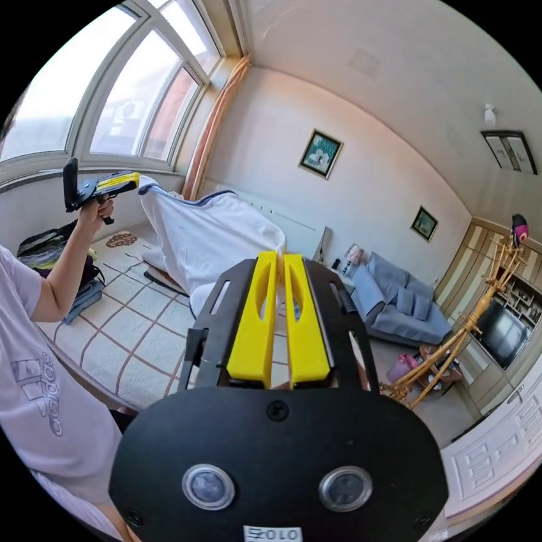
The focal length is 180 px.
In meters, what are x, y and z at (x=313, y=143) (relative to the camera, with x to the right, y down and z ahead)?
(0.539, -1.708, 2.043)

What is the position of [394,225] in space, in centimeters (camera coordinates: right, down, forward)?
(194.1, -74.9, 240.6)

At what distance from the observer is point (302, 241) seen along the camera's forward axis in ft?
8.20

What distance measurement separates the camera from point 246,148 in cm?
209.8

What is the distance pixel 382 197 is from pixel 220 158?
238.2cm

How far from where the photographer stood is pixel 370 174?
2.15 metres

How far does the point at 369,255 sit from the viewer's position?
2600 millimetres

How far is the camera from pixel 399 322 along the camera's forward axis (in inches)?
77.94

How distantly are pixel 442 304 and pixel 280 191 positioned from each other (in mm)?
3817

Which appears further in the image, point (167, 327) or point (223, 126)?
point (223, 126)

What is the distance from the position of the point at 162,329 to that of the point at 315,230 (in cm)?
224.7

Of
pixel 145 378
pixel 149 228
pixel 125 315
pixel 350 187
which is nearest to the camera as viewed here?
pixel 145 378

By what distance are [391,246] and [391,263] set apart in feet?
1.00

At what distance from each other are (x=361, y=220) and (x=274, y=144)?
5.332 ft

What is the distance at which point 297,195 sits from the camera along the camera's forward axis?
2.34 metres

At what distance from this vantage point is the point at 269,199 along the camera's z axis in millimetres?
2379

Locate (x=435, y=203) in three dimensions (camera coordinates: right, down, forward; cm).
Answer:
(284.9, -121.4, 220.8)

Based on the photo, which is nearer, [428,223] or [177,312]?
[177,312]

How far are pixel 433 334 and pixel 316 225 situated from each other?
8.685ft

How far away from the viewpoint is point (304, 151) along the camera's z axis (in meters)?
2.09

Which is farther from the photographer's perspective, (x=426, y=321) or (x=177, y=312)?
(x=426, y=321)

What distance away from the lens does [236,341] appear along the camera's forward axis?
0.07 meters

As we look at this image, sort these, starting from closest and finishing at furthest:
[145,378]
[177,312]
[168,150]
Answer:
[145,378] < [177,312] < [168,150]
